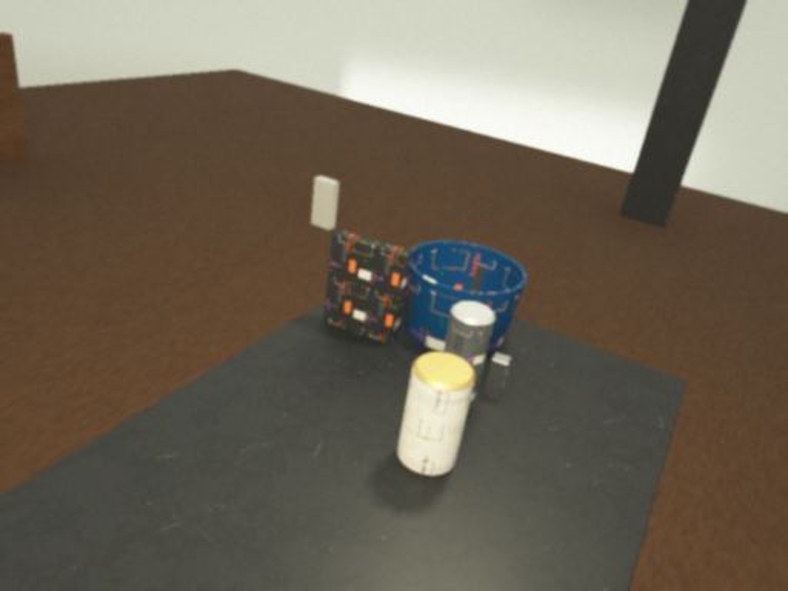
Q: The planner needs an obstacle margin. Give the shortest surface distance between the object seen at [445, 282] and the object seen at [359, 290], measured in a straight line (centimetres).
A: 1.5 cm.
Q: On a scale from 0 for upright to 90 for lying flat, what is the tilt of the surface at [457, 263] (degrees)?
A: 5°.
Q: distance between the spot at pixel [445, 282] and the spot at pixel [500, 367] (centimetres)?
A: 25.5 cm.
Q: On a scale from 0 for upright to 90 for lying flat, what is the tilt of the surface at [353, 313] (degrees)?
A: 0°.
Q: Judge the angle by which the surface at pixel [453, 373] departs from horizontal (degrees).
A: 0°.
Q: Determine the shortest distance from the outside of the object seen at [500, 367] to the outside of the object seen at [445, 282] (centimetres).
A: 6.8 cm.
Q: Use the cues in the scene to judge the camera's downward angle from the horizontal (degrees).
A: 27°.
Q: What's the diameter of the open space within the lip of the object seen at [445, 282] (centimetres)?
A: 16.8 cm.
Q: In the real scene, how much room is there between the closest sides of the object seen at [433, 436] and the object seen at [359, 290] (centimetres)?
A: 19.8 cm.
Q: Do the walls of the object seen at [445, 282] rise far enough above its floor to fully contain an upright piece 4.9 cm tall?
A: Yes.
